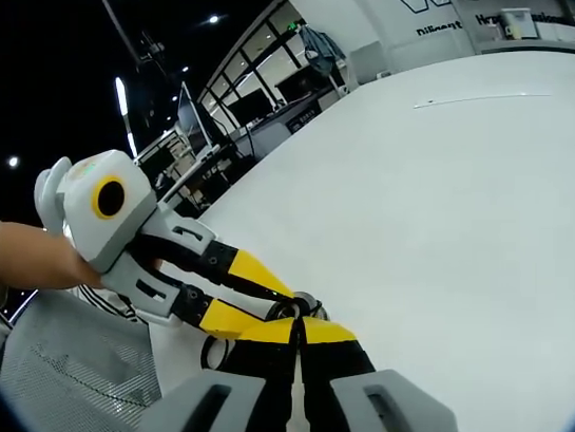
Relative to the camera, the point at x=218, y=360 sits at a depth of 15.6 centimetres.
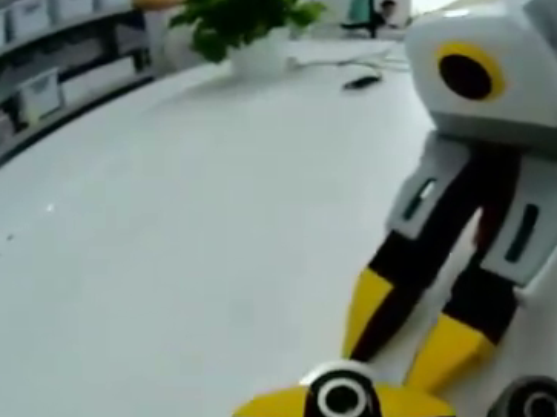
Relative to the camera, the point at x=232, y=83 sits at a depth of 77.9 centimetres.
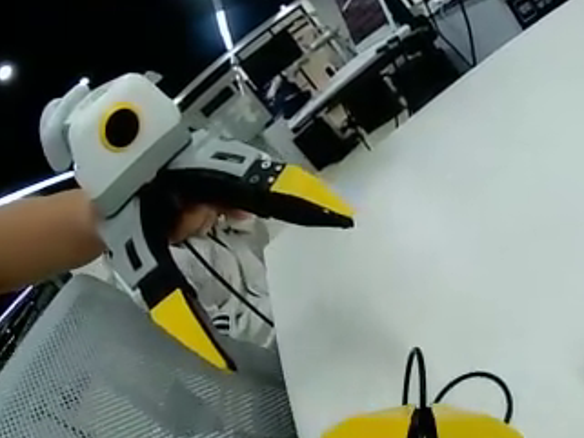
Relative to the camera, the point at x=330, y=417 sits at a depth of 21.1 centimetres.
